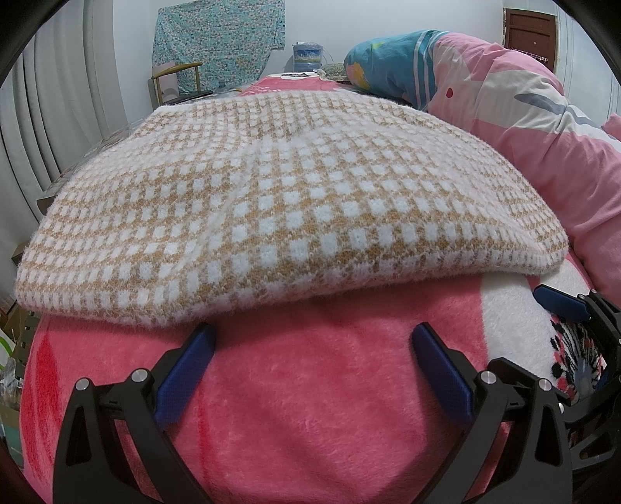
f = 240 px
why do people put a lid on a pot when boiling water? The lid traps heat and steam, so the water boils faster.
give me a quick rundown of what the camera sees A fuzzy tan and white checked piece of fabric lies on a pink blanket, with dark gripper fingers in front of it. Rumpled pink and blue bedding is piled on the right. Behind are a chair, a patterned cloth hanging on a white wall, a grey curtain on the left and a brown door.
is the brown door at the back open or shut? The brown door looks shut.
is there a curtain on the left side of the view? Yes, a grey curtain hangs on the left.
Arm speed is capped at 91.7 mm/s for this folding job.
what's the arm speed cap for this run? 91.7 mm/s
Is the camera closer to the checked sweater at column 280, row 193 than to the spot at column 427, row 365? Nope
